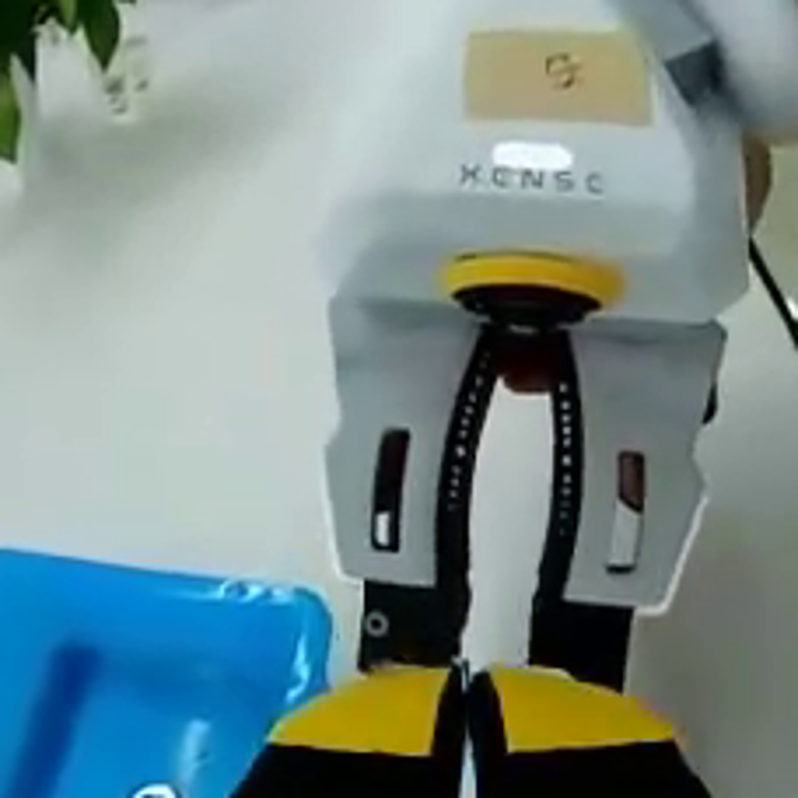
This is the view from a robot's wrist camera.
If you measured the tan square sticker with a tape, what would you get along its longest side, in mm? Just the number. 25
Length of the straight line joining the tan square sticker at pixel column 523, row 71 and the blue tray at pixel column 85, row 684, in mm? Just the number. 245
Camera-to-tan square sticker range, in mm? Just the number. 96
